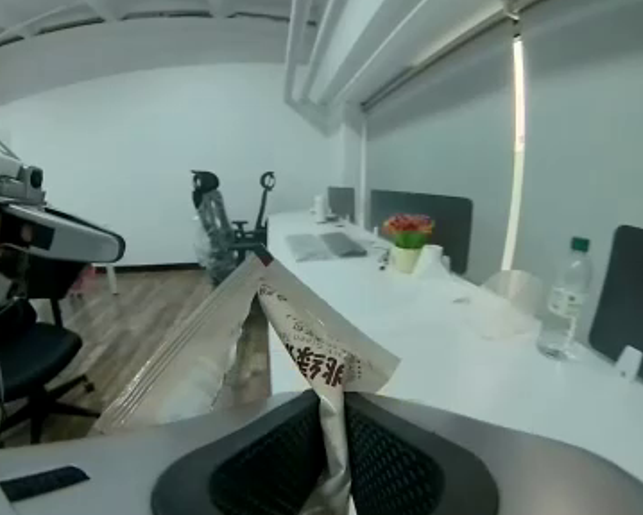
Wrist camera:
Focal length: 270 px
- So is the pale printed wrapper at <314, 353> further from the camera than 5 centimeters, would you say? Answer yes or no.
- yes
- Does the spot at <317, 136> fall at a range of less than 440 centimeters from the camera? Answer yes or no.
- yes
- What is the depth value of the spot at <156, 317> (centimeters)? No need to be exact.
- 211 centimeters
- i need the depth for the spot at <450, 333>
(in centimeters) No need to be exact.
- 50 centimeters
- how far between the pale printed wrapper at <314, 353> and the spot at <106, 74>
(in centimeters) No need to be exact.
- 418 centimeters
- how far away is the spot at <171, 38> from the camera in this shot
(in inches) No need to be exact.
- 99 inches
